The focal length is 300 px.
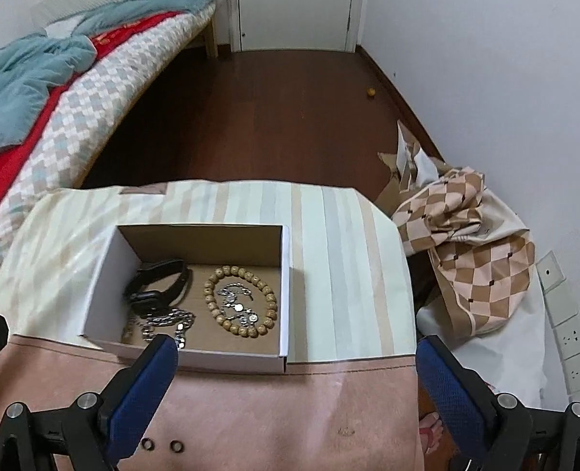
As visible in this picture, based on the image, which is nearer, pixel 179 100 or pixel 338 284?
pixel 338 284

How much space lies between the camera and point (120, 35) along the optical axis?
875 mm

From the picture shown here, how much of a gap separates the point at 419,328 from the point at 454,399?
694 mm

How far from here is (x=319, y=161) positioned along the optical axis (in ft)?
3.628

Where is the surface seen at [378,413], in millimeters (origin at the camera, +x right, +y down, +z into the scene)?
(80, 161, 226)

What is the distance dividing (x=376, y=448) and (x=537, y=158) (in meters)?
0.750

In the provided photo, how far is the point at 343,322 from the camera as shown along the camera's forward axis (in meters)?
0.280

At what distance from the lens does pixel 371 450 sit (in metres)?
0.205

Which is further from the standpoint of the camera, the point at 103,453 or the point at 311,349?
the point at 311,349

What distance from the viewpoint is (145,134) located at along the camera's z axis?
3.972 feet

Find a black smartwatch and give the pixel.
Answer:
(157, 284)

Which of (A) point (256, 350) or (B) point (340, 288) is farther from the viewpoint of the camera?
(B) point (340, 288)

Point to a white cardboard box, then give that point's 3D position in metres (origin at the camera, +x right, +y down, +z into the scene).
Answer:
[110, 282], at (-0.173, 0.042, 0.246)

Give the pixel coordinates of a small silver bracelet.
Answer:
(239, 301)

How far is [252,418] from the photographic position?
0.224m

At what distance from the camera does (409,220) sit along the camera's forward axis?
0.615 meters

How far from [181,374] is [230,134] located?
1.118 m

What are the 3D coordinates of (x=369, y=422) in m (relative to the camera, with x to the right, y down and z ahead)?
(0.071, 0.167, 0.222)

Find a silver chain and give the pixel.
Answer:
(162, 324)

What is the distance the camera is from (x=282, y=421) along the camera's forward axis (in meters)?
0.223

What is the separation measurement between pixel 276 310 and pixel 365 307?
91 mm
